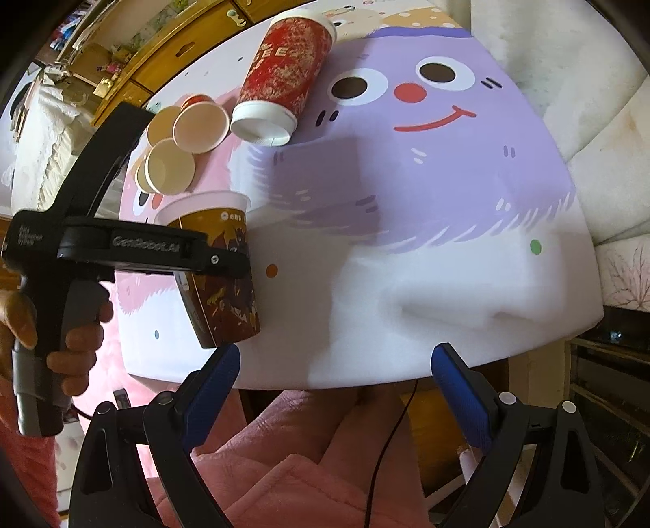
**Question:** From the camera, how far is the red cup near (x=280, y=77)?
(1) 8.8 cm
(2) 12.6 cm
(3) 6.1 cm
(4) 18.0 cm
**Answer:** (4) 18.0 cm

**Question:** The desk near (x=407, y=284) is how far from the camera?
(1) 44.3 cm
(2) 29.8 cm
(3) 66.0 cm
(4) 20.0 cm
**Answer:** (4) 20.0 cm

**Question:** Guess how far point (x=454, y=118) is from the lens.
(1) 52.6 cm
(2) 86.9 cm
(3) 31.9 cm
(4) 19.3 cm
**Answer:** (4) 19.3 cm

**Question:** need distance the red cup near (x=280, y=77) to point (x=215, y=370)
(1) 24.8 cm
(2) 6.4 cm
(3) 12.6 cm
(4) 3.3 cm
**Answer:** (1) 24.8 cm

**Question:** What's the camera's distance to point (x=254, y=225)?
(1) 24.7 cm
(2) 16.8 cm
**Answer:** (1) 24.7 cm

